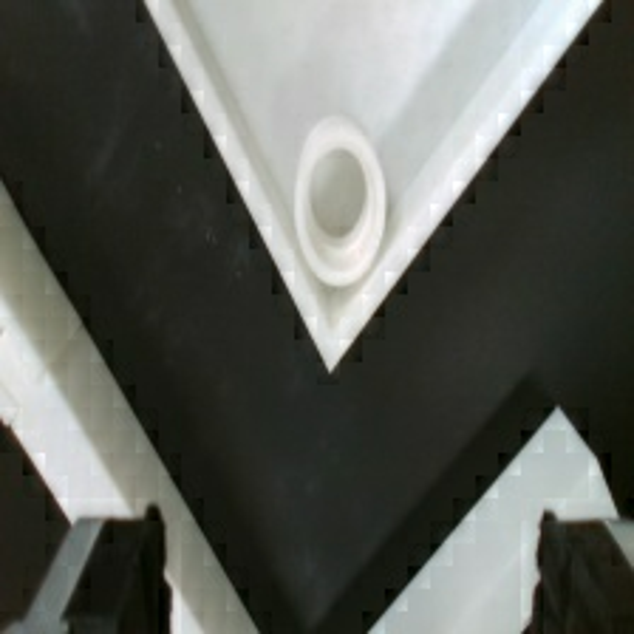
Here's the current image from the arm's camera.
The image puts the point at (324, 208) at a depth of 183 mm.
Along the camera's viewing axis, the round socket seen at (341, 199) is 183 mm out.
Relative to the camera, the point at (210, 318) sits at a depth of 191 mm.
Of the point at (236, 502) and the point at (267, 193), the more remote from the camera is the point at (236, 502).
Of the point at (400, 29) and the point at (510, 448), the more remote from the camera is the point at (510, 448).
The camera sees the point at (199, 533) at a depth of 193 mm.
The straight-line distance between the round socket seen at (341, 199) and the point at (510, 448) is 103 mm.
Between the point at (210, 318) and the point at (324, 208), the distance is 55 mm.
